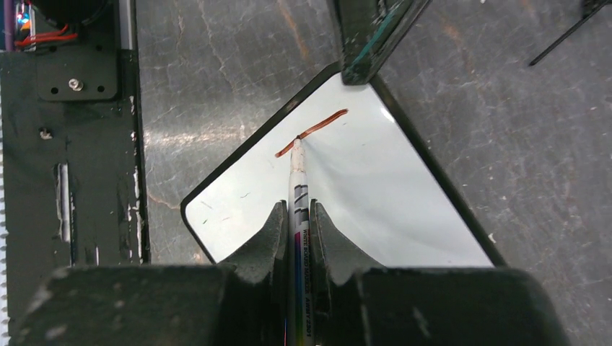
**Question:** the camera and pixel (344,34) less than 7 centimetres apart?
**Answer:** Nope

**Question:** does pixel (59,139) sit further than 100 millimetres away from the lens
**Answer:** Yep

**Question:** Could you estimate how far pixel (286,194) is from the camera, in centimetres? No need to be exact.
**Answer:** 21 centimetres

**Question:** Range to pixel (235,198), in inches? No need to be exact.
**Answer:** 9 inches

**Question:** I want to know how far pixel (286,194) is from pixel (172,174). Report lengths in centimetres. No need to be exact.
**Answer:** 15 centimetres

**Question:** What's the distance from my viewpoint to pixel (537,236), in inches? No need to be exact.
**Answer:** 13 inches

